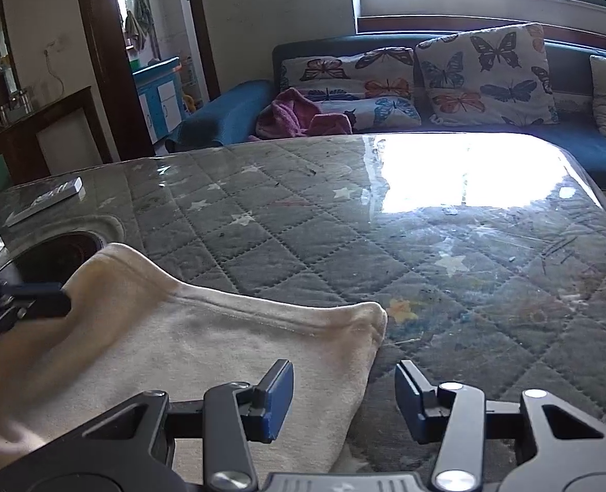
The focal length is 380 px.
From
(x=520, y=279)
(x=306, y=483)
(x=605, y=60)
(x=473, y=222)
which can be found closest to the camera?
(x=306, y=483)

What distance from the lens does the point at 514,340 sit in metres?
0.195

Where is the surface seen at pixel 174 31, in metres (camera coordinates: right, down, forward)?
(-1.507, -2.443, 3.725)

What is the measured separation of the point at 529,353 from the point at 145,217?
403 millimetres

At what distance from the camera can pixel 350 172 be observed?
16.39 inches

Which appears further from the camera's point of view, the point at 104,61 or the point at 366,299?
the point at 104,61

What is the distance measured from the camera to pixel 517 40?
4.441 ft

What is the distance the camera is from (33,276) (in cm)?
37.6

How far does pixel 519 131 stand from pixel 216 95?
159.4cm

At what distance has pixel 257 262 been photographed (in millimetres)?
306

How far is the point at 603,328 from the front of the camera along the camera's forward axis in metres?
0.183

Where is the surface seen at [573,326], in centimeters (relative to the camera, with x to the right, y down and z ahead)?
(16.6, 4.7, 19.1)

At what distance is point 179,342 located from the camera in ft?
0.766

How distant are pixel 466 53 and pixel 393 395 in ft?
5.612

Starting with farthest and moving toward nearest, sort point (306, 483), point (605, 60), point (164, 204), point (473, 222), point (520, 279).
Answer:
1. point (605, 60)
2. point (164, 204)
3. point (473, 222)
4. point (520, 279)
5. point (306, 483)

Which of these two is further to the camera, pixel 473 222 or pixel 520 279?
pixel 473 222

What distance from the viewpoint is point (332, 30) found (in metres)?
1.738

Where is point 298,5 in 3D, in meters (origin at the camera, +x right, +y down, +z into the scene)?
(-0.051, -1.229, 1.694)

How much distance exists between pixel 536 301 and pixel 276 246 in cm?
20.6

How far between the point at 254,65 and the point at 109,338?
196.4cm

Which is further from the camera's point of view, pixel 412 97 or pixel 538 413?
pixel 412 97

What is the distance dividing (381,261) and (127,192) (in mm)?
391

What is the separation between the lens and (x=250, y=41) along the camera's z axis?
72.43 inches
